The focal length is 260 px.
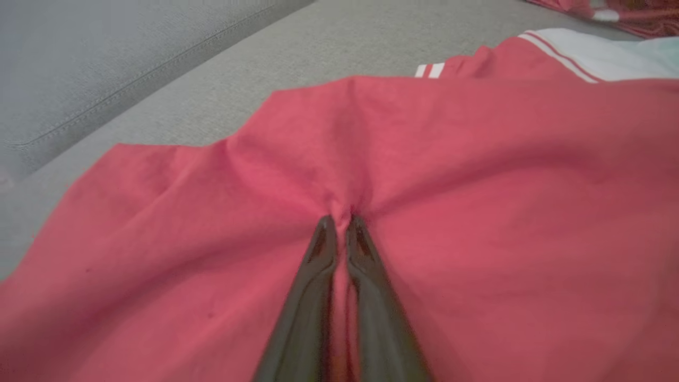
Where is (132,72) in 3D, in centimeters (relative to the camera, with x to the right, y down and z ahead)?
(-26.2, -16.6, 31.6)

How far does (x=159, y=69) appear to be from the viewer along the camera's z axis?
0.331m

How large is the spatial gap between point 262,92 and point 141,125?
82 millimetres

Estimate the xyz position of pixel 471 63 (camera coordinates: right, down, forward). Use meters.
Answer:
(0.089, -0.095, 0.173)

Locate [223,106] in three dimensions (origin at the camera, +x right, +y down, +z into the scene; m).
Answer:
(-0.074, -0.062, 0.164)

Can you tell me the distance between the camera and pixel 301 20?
0.261 m

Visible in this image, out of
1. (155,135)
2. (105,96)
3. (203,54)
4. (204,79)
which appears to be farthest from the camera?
(203,54)

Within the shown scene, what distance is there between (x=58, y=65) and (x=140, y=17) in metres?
0.130

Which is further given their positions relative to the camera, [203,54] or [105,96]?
[203,54]

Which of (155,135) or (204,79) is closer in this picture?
(155,135)

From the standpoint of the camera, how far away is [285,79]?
178mm

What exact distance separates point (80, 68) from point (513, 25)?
47.4 cm

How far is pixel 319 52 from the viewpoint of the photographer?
201mm

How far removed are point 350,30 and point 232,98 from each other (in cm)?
12.9

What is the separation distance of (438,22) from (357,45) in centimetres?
8.6

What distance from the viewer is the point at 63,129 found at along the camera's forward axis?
27.8 centimetres

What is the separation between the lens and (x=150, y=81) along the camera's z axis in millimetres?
325

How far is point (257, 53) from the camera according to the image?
215 millimetres

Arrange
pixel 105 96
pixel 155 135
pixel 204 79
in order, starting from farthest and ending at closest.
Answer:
pixel 105 96, pixel 204 79, pixel 155 135

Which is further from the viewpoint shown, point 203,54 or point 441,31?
point 203,54

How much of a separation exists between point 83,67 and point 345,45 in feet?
1.115

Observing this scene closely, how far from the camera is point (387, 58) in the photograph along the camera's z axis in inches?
7.39

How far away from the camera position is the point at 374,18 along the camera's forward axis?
0.242 meters
